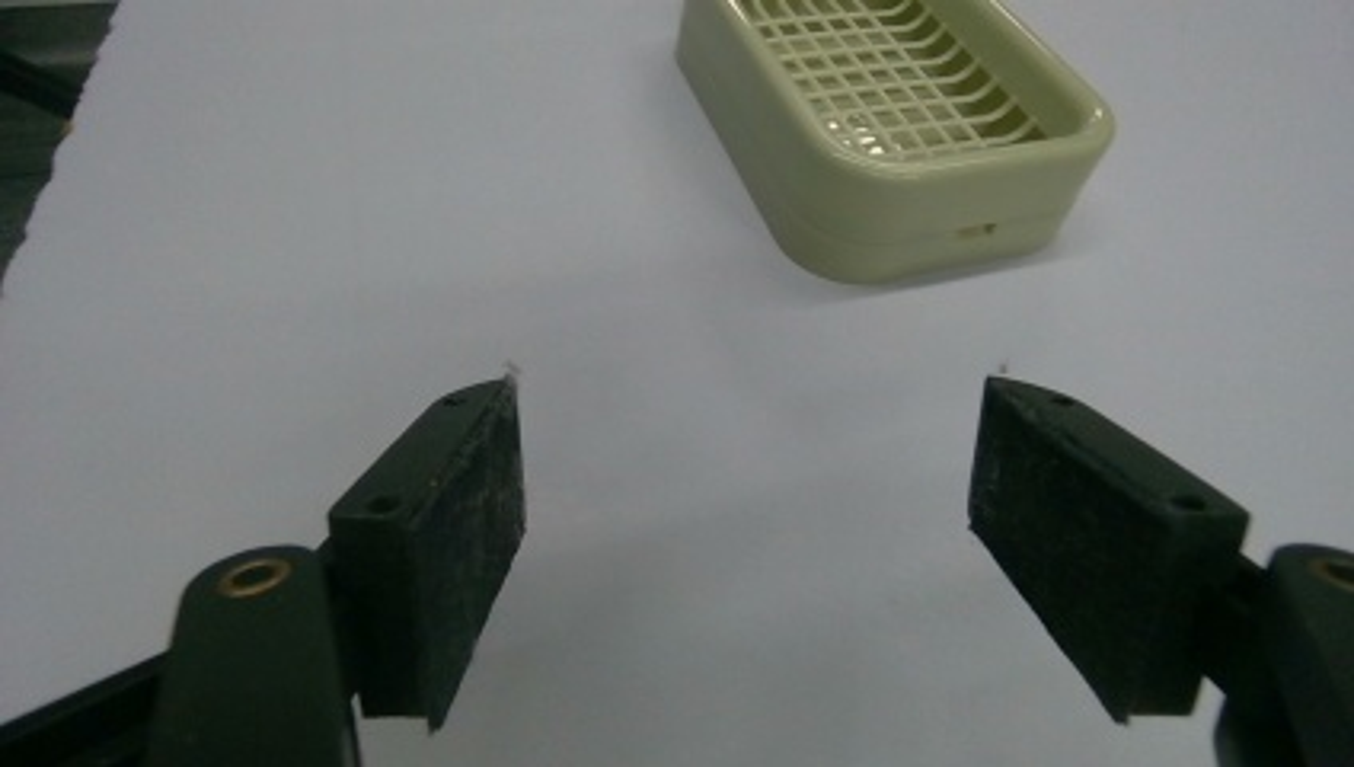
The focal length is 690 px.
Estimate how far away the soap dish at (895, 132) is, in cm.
17.5
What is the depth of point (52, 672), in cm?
11.1
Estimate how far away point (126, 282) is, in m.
0.16
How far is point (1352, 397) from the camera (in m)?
0.17
